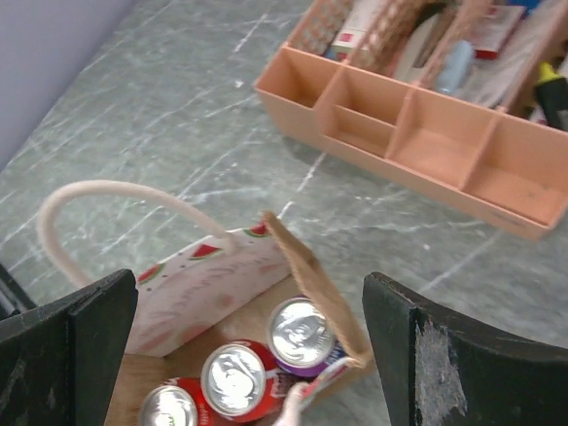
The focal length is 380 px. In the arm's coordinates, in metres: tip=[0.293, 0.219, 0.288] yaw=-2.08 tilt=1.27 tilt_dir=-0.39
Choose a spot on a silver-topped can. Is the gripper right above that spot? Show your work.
Silver-topped can: pixel (305, 347)
Spot straight below the gripper: (321, 318)
Gap right in the image ≈ -0.019 m
Gap up in the image ≈ -0.017 m
Image right, in the arm's axes = (cos(yaw), sin(yaw)) = (cos(-2.08), sin(-2.08)) = (-0.487, -0.873)
Image up, in the arm's axes = (-sin(yaw), cos(yaw)) = (0.873, -0.487)
Move = gap right × image right + gap up × image up = -0.019 × (-0.487, -0.873) + (-0.017) × (0.873, -0.487) = (-0.006, 0.025) m
Target = tip + move = (0.293, 0.219) + (-0.006, 0.025) = (0.287, 0.244) m
Length of the move = √((-0.006)² + 0.025²) = 0.026 m
Lined up (within 0.02 m)? 0.026 ≥ 0.02, so no
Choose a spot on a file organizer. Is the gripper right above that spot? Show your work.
File organizer: pixel (493, 164)
Spot straight below the gripper: (321, 318)
Gap right in the image ≈ 0.164 m
Gap up in the image ≈ 0.173 m
Image right, in the arm's axes = (cos(yaw), sin(yaw)) = (cos(-2.08), sin(-2.08)) = (-0.487, -0.873)
Image up, in the arm's axes = (-sin(yaw), cos(yaw)) = (0.873, -0.487)
Move = gap right × image right + gap up × image up = 0.164 × (-0.487, -0.873) + 0.173 × (0.873, -0.487) = (0.071, -0.227) m
Target = tip + move = (0.293, 0.219) + (0.071, -0.227) = (0.364, -0.008) m
Length of the move = √(0.071² + (-0.227)²) = 0.238 m
Lined up (within 0.02 m)? 0.238 ≥ 0.02, so no
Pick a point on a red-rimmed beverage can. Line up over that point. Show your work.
Red-rimmed beverage can: pixel (244, 383)
Spot straight below the gripper: (321, 318)
Gap right in the image ≈ -0.070 m
Gap up in the image ≈ -0.043 m
Image right, in the arm's axes = (cos(yaw), sin(yaw)) = (cos(-2.08), sin(-2.08)) = (-0.487, -0.873)
Image up, in the arm's axes = (-sin(yaw), cos(yaw)) = (0.873, -0.487)
Move = gap right × image right + gap up × image up = -0.070 × (-0.487, -0.873) + (-0.043) × (0.873, -0.487) = (-0.003, 0.082) m
Target = tip + move = (0.293, 0.219) + (-0.003, 0.082) = (0.290, 0.301) m
Length of the move = √((-0.003)² + 0.082²) = 0.082 m
Lined up to begin with (within 0.02 m)? 0.082 ≥ 0.02, so no
